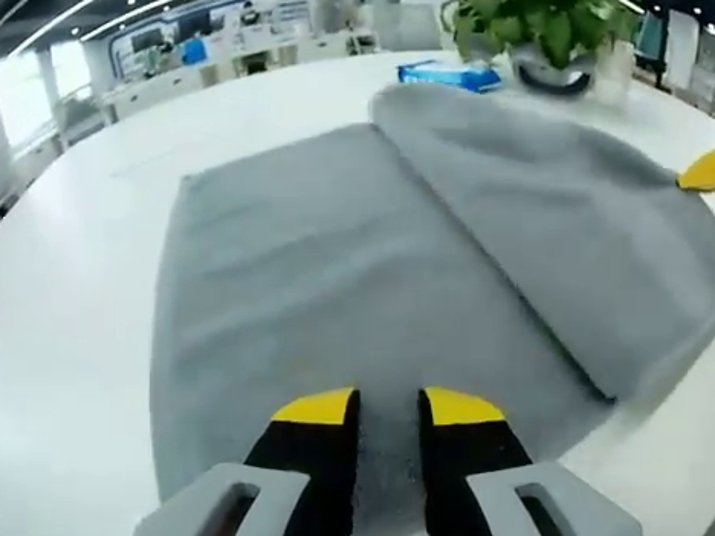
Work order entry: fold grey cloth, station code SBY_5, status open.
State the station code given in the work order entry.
SBY_5
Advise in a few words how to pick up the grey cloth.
Pinch an edge and lift gently.
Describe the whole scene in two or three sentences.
A grey cloth lies partly folded over on a white table, with the yellow-tipped jaws of a gripper in front of it and another yellow tip at the right edge. Behind the cloth are a blue packet and a leafy green plant in a pot. The background looks like a bright office with desks and windows.
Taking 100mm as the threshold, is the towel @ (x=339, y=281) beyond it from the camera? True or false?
true
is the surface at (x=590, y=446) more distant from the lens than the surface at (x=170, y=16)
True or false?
false
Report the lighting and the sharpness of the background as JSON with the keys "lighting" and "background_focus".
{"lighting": "bright", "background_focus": "soft"}
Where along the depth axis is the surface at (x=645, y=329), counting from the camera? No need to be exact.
Roughly 116mm.
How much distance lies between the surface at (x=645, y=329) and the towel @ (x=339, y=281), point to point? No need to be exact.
168mm or so.
